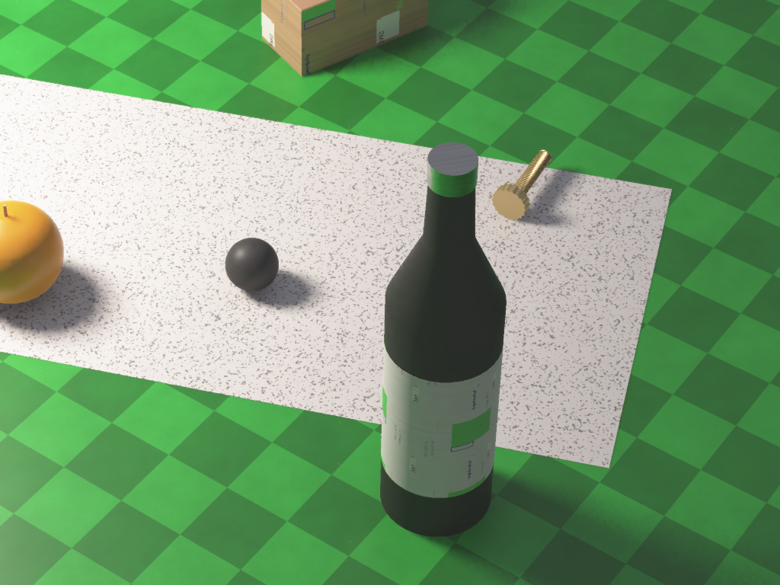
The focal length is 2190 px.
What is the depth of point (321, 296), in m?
1.636
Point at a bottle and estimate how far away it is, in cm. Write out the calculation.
Pixel: (442, 362)
Edge pixels: (384, 338), (503, 341)
Span in pixels = √((503 - 384)² + (341 - 338)²) = 119 px
Real span ≈ 7.4 cm
Distance from the camera = focal length · real span / span in pixels = 2190 · 7.4 / 119 = 136.2 cm
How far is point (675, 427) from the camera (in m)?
1.548
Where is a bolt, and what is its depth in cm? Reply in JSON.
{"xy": [516, 194], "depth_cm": 168.1}
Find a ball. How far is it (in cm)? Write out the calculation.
Pixel: (251, 264)
Edge pixels: (225, 264), (278, 264)
Span in pixels = 278 - 225 = 53 px
Real span ≈ 3.9 cm
Distance from the camera = focal length · real span / span in pixels = 2190 · 3.9 / 53 = 161.2 cm
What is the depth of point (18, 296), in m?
1.594
